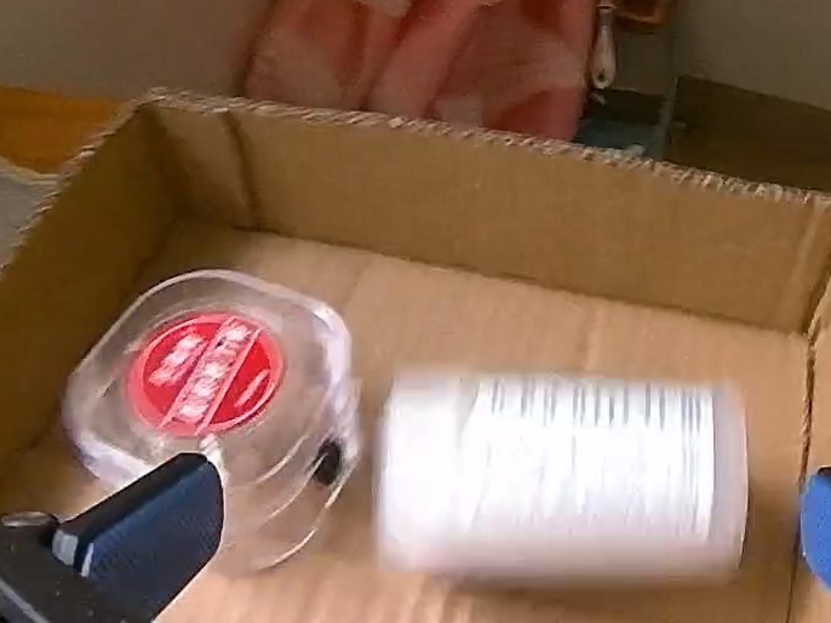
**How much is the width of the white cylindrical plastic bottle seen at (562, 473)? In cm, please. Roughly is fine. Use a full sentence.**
The width of the white cylindrical plastic bottle seen at (562, 473) is 5 centimeters.

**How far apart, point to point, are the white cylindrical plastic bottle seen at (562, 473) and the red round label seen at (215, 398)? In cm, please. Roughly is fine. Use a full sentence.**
The straight-line distance between the white cylindrical plastic bottle seen at (562, 473) and the red round label seen at (215, 398) is 9 centimeters.

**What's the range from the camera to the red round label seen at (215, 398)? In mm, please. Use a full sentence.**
The distance between the lens and the red round label seen at (215, 398) is 227 millimeters.

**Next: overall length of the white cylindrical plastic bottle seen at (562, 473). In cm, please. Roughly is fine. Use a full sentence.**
The length of the white cylindrical plastic bottle seen at (562, 473) is about 9 centimeters.

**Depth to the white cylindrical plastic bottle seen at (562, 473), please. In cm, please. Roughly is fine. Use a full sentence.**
The distance from the camera to the white cylindrical plastic bottle seen at (562, 473) is 21 centimeters.

